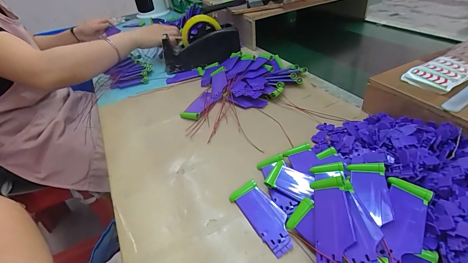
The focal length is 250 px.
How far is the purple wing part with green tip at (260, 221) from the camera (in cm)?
29.1
